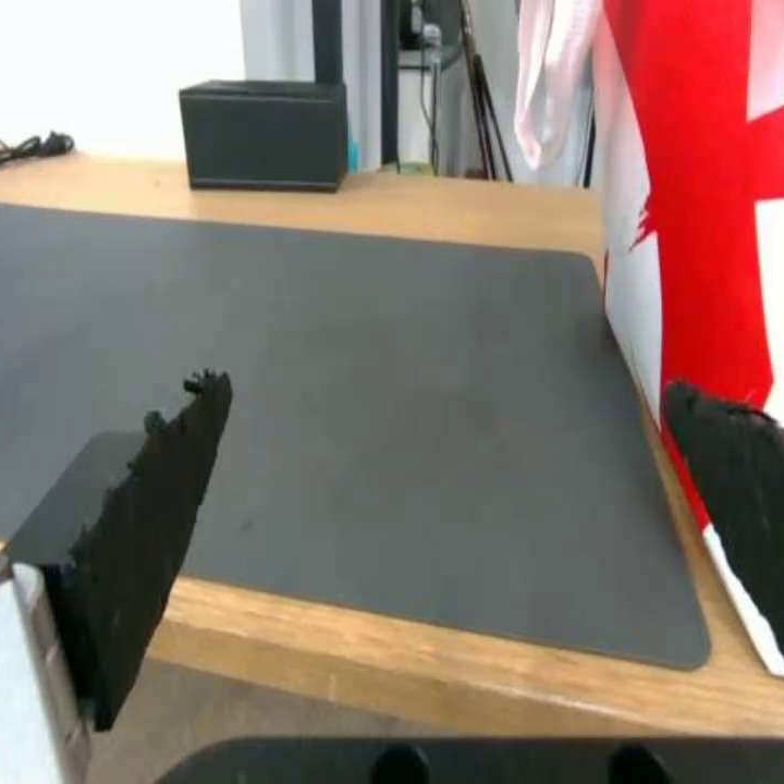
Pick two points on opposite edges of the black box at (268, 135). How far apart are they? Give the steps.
Physical size ≈ 21.2 cm
Edge pixels: (185, 134), (347, 137)
Size in pixels = √((347 − 185)² + (137 − 134)²) = 162 px
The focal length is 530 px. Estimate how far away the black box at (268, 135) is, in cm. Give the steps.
Depth = focal length × physical size / size in pixels = 530 × 21.2 / 162 = 69.4 cm
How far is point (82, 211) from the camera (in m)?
0.63
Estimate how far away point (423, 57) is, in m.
1.92
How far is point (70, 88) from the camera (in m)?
0.87
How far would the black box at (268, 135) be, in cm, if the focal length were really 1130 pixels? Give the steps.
Depth = focal length × physical size / size in pixels = 1130 × 21.2 / 162 = 147.9 cm
